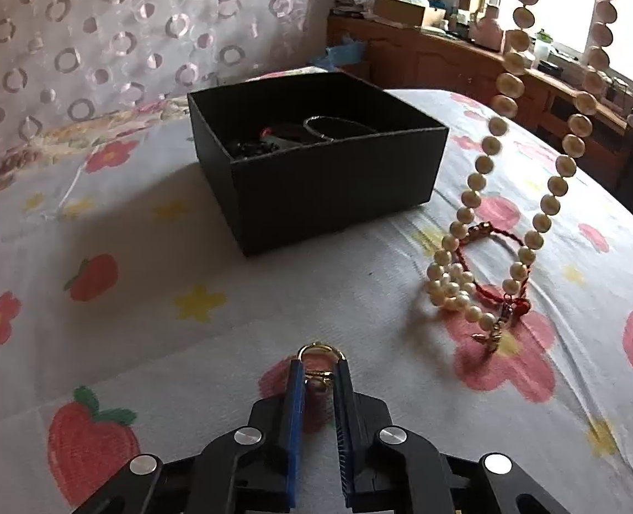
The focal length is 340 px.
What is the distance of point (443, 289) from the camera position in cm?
15.0

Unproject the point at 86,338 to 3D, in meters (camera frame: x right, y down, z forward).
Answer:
(-0.112, 0.037, 0.135)

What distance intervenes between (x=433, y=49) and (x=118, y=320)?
5.527 feet

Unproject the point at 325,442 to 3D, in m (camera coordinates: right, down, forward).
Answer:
(0.003, 0.067, 0.111)

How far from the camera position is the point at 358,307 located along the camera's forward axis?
0.156m

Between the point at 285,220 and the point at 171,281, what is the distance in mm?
66

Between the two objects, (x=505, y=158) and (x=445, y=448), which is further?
(x=505, y=158)

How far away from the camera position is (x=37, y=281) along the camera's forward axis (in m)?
0.159

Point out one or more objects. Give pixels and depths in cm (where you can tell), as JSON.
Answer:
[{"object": "black open box", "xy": [320, 176], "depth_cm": 15.8}, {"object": "red cord bracelet", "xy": [491, 253]}, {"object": "gold ring", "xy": [320, 352]}, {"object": "strand", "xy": [514, 76]}]

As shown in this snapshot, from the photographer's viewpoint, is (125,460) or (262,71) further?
(262,71)

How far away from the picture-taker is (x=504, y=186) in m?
0.245

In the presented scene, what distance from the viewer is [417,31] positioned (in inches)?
53.05

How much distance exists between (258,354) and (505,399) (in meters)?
0.110

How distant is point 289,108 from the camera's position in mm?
249

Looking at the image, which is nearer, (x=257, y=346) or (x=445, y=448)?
(x=445, y=448)

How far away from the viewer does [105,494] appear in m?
0.049

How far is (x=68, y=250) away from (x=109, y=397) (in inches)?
4.57

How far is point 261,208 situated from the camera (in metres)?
0.155
